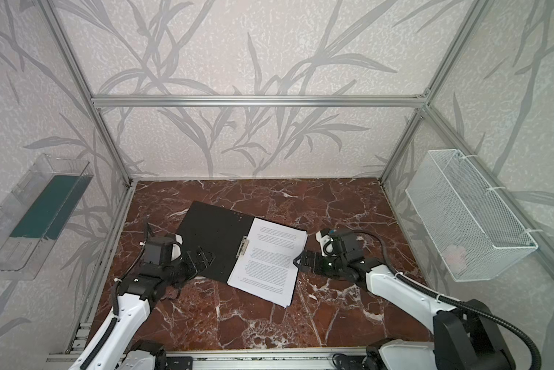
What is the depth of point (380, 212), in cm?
113.1
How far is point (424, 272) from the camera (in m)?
1.00
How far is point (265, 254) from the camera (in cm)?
98.4
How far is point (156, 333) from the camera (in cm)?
82.1
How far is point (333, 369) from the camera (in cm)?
77.1
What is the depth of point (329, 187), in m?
1.22
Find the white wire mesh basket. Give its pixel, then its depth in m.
(461, 230), 0.814 m
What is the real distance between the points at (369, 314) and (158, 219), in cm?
84.2
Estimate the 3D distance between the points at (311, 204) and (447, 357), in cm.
75.7
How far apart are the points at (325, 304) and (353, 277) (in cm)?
27.4
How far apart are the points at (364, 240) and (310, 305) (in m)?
0.35
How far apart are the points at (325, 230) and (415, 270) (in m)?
0.41
